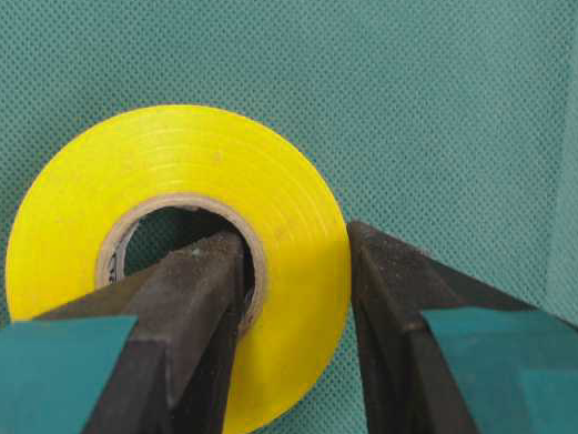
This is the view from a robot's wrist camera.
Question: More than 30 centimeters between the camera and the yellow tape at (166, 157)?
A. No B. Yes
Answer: A. No

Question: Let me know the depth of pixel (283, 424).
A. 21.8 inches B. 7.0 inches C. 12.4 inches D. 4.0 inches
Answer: B. 7.0 inches

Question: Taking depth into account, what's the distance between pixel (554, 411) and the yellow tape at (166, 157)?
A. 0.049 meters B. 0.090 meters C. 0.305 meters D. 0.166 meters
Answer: B. 0.090 meters

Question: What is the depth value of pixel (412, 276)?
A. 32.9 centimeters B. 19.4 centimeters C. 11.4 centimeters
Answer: C. 11.4 centimeters

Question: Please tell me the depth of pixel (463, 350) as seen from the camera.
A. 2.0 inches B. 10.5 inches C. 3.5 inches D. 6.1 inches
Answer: C. 3.5 inches

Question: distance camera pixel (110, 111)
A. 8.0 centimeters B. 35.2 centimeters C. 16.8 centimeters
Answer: C. 16.8 centimeters

